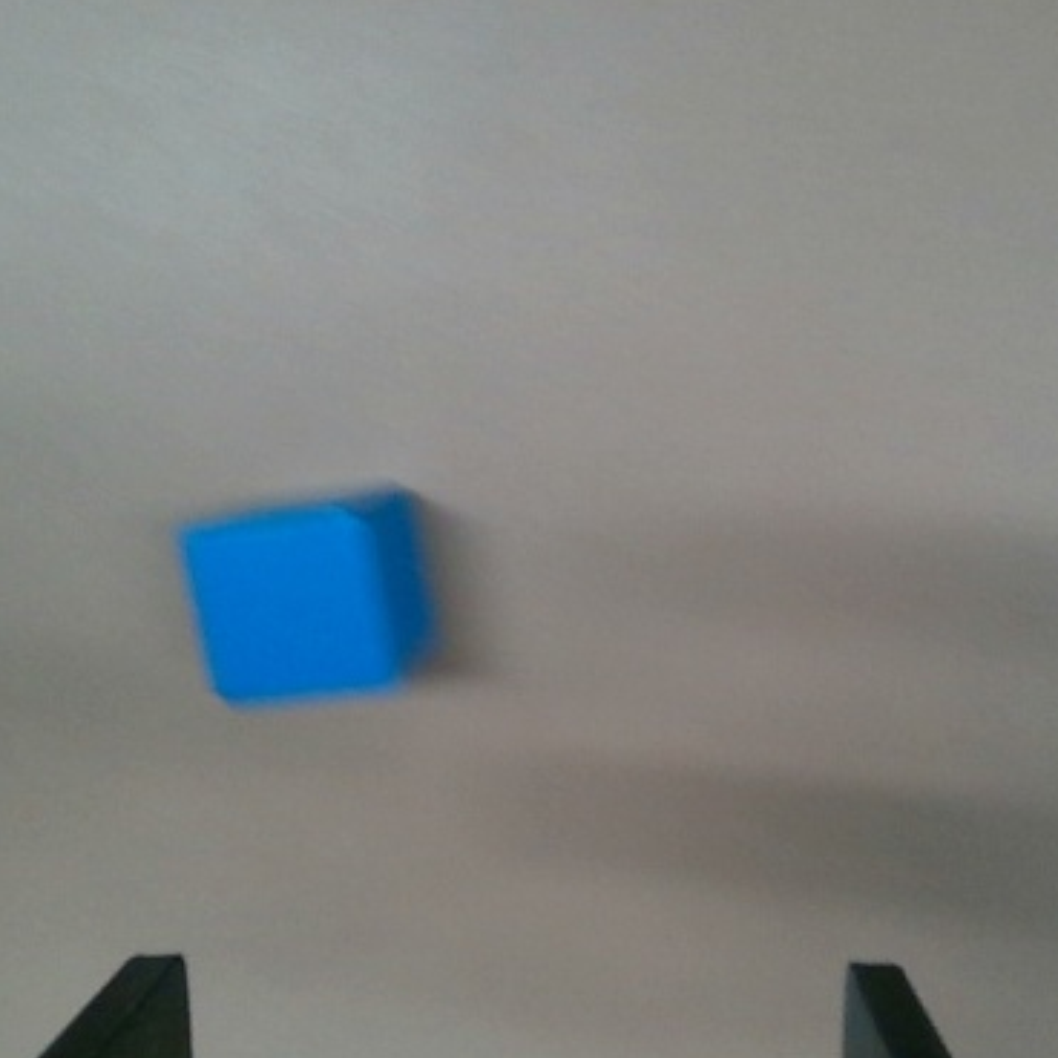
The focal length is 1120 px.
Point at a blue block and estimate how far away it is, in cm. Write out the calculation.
Pixel: (311, 599)
Opposite edges: (197, 620), (432, 581)
Apparent size = sqrt((432 - 197)^2 + (620 - 581)^2) = 238 px
Real size: about 6.6 cm
Distance from the camera = focal length * real size / apparent size = 1120 * 6.6 / 238 = 31.1 cm
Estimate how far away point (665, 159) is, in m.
0.30
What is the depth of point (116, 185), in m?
0.32
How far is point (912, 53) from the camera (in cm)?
29.1
